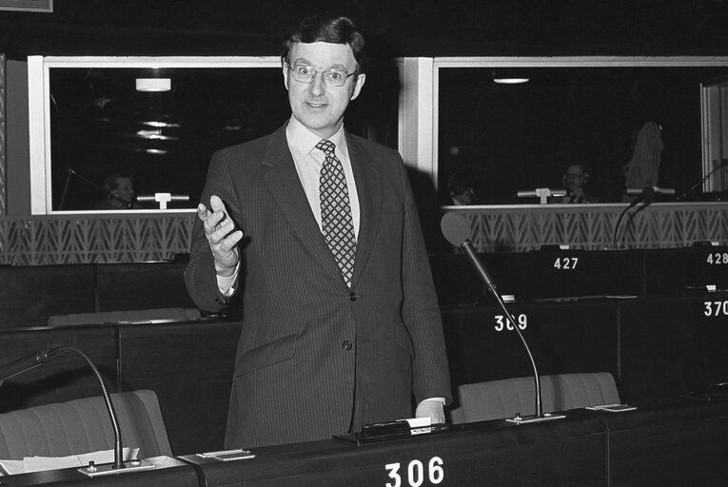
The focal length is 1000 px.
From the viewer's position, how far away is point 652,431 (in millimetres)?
1980

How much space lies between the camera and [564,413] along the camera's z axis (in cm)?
200

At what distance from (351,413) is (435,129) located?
608 cm

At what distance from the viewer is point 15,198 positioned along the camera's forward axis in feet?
24.1

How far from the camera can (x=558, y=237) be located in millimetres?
8023

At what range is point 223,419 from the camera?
353 cm

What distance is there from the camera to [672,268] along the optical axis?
6.20 m

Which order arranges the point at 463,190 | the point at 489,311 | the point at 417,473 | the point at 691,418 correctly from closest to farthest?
the point at 417,473 → the point at 691,418 → the point at 489,311 → the point at 463,190

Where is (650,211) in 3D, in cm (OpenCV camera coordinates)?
(234, -26, 818)

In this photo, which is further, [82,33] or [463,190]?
[463,190]

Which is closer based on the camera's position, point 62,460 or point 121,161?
point 62,460

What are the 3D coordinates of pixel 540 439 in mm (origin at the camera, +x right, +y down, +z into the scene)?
(325, 363, 1851)

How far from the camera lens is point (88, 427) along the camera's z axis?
2496mm

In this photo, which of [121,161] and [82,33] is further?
[121,161]

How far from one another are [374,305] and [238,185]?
400 mm

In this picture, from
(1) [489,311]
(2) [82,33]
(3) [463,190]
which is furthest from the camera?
(3) [463,190]

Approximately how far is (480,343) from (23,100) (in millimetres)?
4890

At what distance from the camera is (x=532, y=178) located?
33.6ft

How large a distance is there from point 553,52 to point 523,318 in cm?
463

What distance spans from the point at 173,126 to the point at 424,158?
2353 mm

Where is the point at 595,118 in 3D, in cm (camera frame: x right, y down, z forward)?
(228, -123, 990)

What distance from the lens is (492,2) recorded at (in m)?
7.71

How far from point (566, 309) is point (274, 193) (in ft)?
6.54
